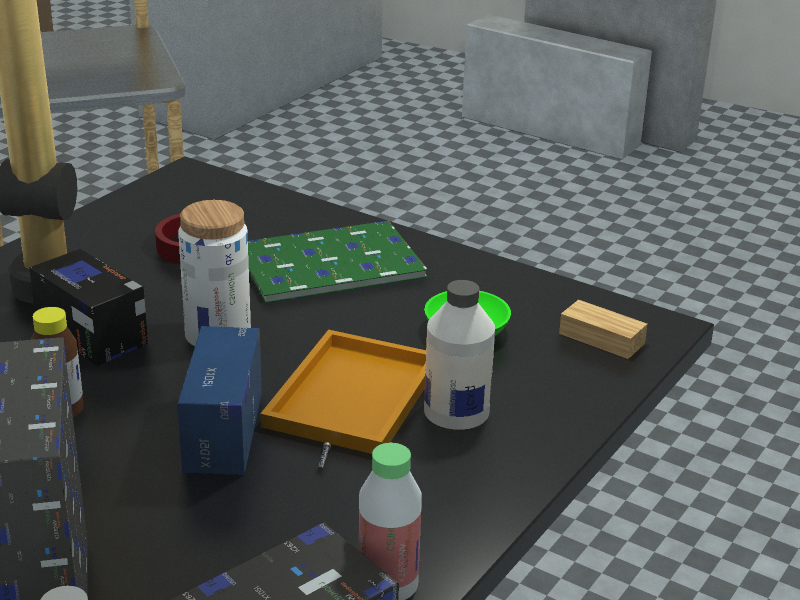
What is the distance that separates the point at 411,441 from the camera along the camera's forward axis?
4.224 feet

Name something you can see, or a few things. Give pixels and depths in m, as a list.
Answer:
- box (220,401): 1.201 m
- jar (214,267): 1.360 m

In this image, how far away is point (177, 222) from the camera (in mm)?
1637

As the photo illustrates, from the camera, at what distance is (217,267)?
1361mm

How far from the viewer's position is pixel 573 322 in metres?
1.448

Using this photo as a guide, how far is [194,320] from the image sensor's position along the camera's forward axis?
55.04 inches

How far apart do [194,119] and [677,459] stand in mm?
1782

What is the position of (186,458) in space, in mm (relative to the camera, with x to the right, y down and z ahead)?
(-194, 144, 1228)

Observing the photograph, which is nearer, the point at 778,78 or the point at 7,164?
the point at 7,164

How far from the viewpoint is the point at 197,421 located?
1.207 meters

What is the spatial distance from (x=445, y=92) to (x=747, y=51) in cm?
87.5

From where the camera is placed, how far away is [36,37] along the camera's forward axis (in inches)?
53.66

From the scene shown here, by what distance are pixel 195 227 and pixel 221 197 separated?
401mm

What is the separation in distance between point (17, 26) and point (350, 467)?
549 millimetres

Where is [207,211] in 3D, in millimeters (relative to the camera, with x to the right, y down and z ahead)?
(-195, -90, 1370)

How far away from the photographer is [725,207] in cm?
335.7

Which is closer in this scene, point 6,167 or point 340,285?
point 6,167

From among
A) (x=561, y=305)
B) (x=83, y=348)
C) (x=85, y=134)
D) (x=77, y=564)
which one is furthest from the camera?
(x=85, y=134)
